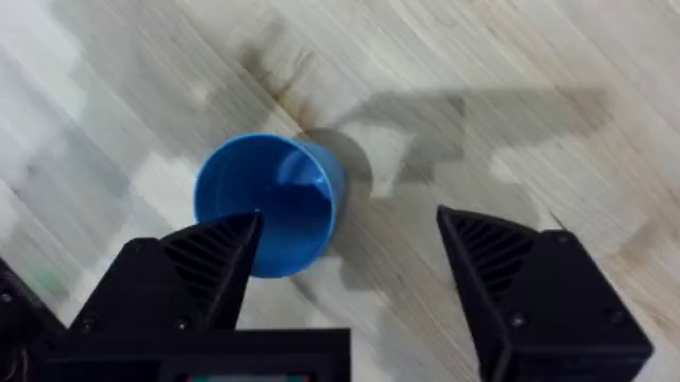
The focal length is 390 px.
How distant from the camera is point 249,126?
0.302m

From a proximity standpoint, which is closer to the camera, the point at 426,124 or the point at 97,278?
the point at 426,124

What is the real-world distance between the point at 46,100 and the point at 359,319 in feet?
1.050

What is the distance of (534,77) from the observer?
26.5 centimetres

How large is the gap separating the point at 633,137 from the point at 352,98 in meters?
0.193

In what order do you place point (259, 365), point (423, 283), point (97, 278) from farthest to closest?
point (97, 278), point (423, 283), point (259, 365)

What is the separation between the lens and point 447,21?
0.883 feet

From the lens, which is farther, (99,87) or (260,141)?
(99,87)

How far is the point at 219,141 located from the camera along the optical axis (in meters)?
0.308

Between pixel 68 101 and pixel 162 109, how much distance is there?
3.37 inches

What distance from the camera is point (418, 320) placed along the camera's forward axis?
0.992ft

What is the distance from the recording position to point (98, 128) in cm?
32.4

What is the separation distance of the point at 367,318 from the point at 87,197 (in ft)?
0.853

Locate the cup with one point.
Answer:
[267, 205]

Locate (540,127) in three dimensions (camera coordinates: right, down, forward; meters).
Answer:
(0.135, -0.040, 0.269)

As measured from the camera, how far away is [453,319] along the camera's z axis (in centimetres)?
29.8

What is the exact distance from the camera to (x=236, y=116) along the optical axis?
303 millimetres

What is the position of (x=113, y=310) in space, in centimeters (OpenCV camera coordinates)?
(-7.3, 4.0, 12.2)
